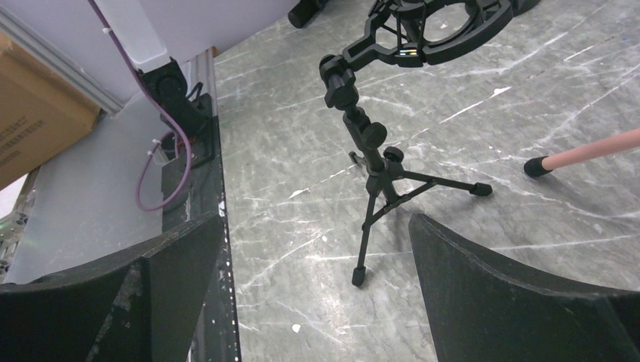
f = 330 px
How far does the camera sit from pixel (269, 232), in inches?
17.6

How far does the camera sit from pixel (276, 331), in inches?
14.5

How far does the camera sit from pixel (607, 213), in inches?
12.0

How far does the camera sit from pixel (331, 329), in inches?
13.6

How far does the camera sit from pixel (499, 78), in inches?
17.1

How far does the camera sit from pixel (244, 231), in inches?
18.3

